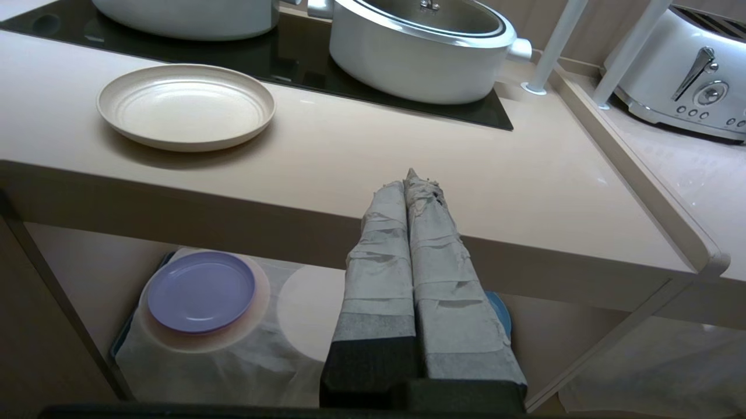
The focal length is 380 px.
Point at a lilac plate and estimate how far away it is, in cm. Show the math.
Pixel: (201, 291)
Endpoints: (148, 292), (253, 292)
Size in the image = 253 - 148 = 105 px
Physical size ≈ 19.2 cm
Depth = focal length × physical size / size in the image = 380 × 19.2 / 105 = 69.5 cm
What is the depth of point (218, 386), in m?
0.69
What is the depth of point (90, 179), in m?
0.37
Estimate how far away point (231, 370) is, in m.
0.68
